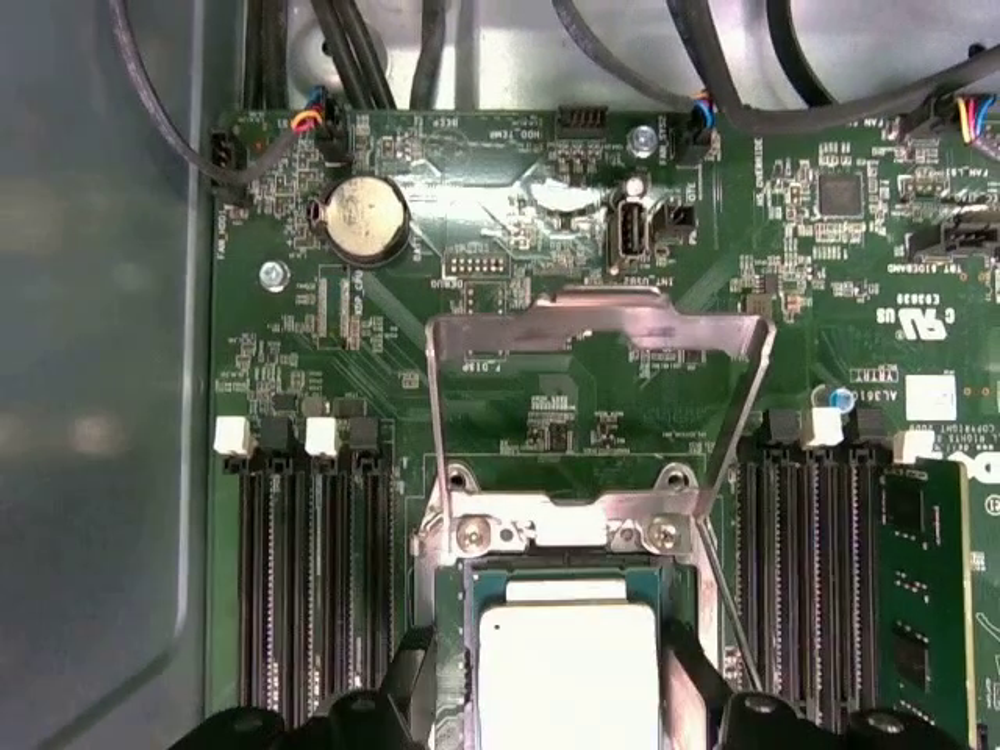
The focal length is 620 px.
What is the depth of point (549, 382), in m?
0.158
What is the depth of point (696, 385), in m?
0.158
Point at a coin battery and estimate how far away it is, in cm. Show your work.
Pixel: (363, 216)
Edges: (333, 186), (399, 252)
Size in the image = sqrt((399 - 333)**2 + (252 - 186)**2) = 93 px
Actual size ~ 2.3 cm
Distance = focal length * actual size / size in the image = 620 * 2.3 / 93 = 15.3 cm
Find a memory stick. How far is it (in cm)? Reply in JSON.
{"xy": [922, 580], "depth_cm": 13.5}
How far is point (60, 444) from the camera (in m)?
0.108
